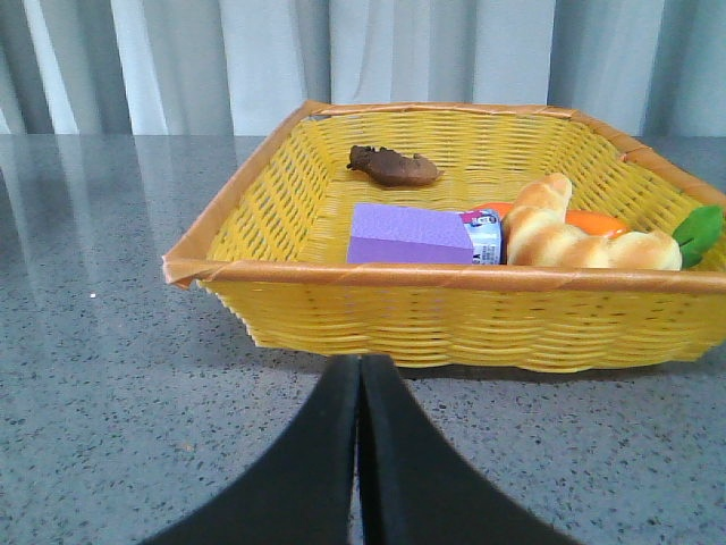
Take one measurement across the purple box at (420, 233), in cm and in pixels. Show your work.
Actual size ≈ 5.9 cm
Endpoints: (352, 233), (467, 234)
Size in the image = sqrt((467 - 352)^2 + (234 - 233)^2) = 115 px
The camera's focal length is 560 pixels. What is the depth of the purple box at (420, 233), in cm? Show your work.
Distance from the camera = focal length * actual size / size in the image = 560 * 5.9 / 115 = 28.7 cm
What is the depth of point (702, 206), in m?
0.326
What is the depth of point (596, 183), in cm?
45.4
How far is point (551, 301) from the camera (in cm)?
24.3
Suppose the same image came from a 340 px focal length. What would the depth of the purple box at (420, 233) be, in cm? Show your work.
Distance from the camera = focal length * actual size / size in the image = 340 * 5.9 / 115 = 17.4 cm
